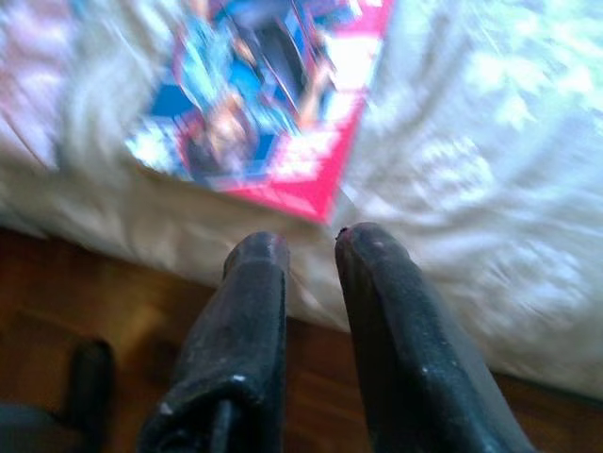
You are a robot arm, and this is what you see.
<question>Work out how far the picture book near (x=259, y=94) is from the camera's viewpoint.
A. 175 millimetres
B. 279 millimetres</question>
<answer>B</answer>
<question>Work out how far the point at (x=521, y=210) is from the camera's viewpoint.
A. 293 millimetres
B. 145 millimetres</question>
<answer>A</answer>
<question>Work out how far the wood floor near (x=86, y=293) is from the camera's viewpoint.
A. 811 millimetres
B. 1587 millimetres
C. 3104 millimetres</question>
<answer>A</answer>
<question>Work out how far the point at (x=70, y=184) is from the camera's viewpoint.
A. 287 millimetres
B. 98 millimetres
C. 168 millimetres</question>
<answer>A</answer>
